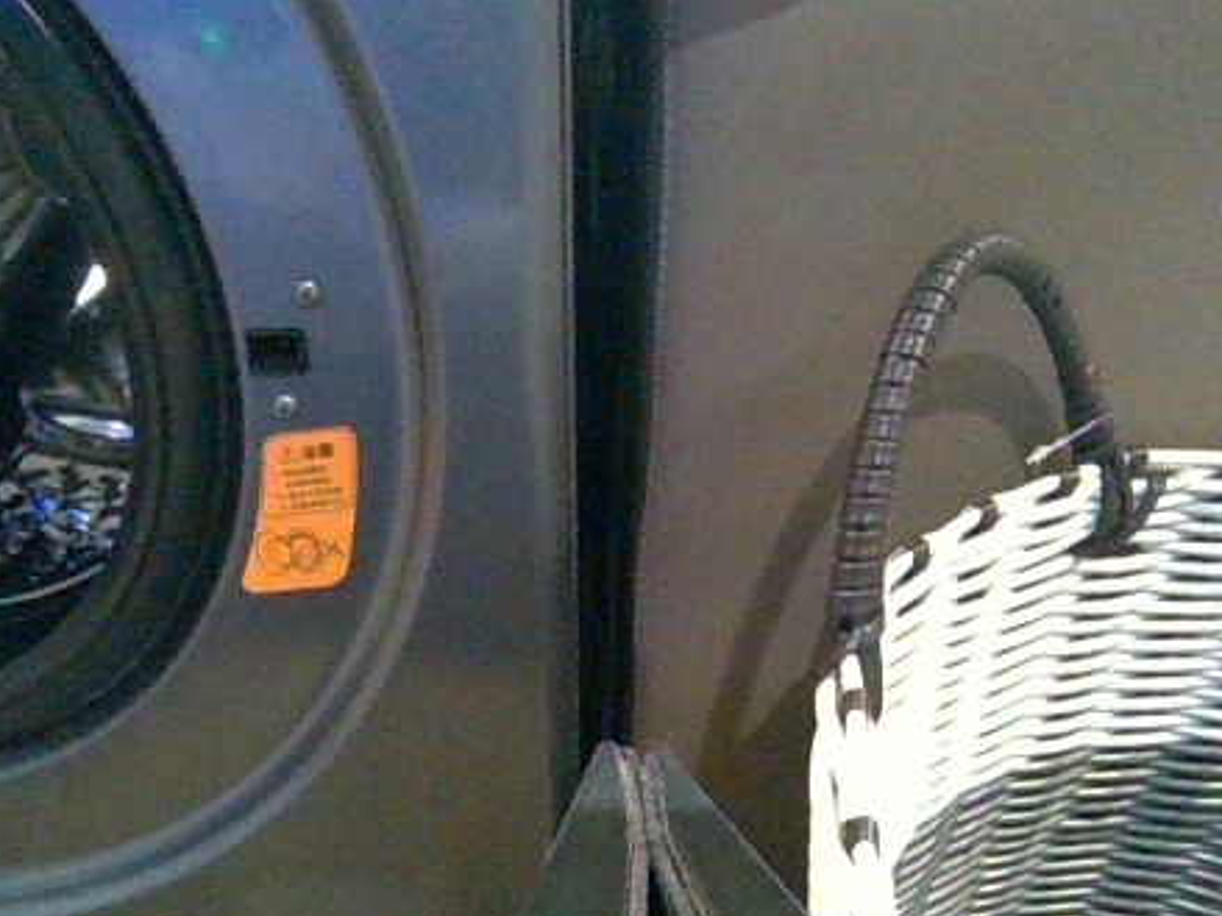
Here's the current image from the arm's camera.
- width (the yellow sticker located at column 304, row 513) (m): 0.03
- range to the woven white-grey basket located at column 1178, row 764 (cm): 39
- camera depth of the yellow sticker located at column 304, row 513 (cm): 36
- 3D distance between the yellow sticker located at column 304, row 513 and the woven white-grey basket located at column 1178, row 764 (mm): 319
